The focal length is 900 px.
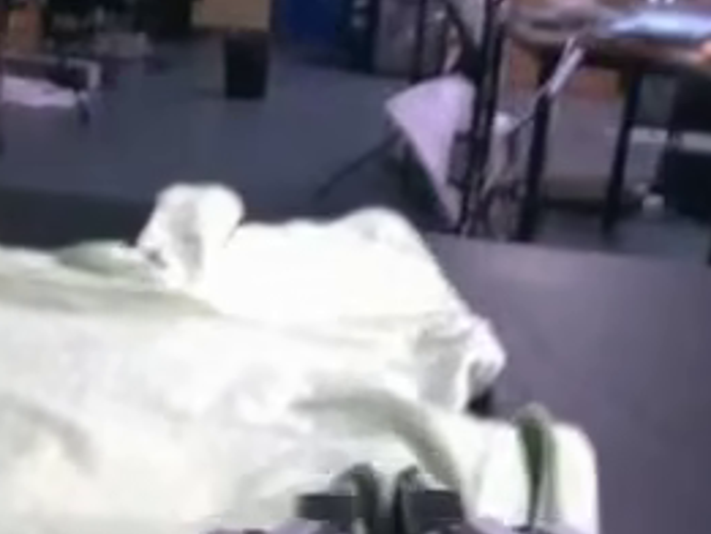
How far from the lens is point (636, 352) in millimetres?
406

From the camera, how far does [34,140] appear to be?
3.900 m

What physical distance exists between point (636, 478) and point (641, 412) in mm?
50

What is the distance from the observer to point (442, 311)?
0.399 meters

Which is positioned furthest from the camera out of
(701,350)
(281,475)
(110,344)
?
(701,350)

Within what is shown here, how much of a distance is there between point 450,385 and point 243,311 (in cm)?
10.8

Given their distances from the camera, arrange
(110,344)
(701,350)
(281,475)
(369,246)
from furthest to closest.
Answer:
1. (369,246)
2. (701,350)
3. (110,344)
4. (281,475)

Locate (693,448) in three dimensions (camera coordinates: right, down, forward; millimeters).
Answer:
(124, 67, 331)

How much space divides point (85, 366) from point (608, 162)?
371.5cm

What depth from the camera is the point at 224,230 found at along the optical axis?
0.469m

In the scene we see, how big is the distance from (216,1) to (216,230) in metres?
7.198

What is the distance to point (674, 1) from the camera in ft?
12.103

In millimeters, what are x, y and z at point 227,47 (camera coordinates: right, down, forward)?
(-747, -1267, 5221)

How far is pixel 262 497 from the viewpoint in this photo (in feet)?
0.904

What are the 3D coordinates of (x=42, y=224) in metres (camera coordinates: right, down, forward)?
(-0.174, -0.023, 0.494)

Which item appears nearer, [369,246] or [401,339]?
[401,339]

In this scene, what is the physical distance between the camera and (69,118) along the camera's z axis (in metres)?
4.349

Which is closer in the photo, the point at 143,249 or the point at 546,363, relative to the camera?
the point at 546,363

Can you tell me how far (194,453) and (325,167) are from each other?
361.7 centimetres

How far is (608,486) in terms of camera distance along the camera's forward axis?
0.304 m

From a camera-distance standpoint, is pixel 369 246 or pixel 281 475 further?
pixel 369 246

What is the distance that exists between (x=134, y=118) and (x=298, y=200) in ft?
4.836

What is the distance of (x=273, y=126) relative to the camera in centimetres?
453.8
